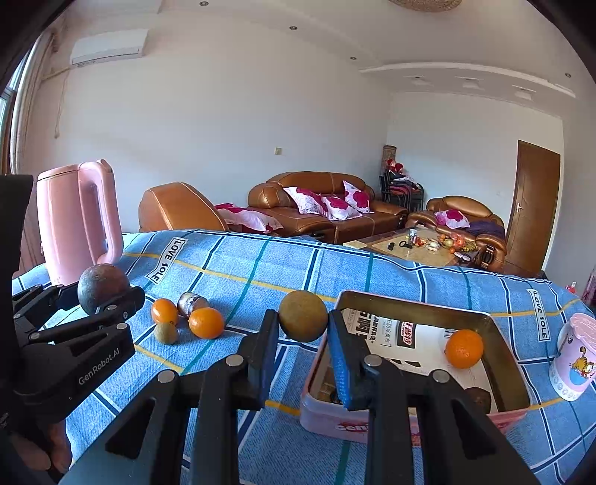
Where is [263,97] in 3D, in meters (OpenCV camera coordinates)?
(-0.432, -1.849, 2.172)

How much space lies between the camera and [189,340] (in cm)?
22.2

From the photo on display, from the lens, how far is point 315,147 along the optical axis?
9.486ft

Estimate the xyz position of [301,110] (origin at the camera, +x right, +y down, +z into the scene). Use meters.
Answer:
(0.016, -1.901, 2.558)

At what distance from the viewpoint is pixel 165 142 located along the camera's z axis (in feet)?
5.581

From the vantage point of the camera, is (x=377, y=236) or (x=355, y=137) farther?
(x=355, y=137)

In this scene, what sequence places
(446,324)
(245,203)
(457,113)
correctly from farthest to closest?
(457,113) → (245,203) → (446,324)

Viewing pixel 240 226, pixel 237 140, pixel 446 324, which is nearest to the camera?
pixel 446 324

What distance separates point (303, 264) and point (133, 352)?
0.251m

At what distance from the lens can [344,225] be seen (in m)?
2.261

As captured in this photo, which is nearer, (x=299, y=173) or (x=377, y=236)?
(x=377, y=236)

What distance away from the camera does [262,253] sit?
0.337 metres

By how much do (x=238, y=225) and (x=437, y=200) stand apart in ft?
10.851

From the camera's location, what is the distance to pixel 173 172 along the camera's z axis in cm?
186.7

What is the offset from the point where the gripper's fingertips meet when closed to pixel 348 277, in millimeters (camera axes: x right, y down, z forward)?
(63, -9, 173)

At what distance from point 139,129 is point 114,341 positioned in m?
2.313

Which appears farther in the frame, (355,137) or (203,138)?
(355,137)

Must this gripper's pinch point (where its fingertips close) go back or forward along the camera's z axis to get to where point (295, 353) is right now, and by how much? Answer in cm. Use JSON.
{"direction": "forward", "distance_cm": 9.3}

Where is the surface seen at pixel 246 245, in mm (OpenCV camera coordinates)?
(-84, -18, 350)

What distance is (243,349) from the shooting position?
3.27 inches

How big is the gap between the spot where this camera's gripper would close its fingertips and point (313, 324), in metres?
0.021

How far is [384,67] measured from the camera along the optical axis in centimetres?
259.0

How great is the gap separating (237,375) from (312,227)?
1.948m

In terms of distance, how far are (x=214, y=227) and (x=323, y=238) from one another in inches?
47.76

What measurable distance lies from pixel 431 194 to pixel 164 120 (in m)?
4.143

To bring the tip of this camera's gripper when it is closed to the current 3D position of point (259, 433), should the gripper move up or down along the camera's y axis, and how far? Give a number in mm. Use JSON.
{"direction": "down", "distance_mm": 97}

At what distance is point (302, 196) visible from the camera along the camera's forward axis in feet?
7.409
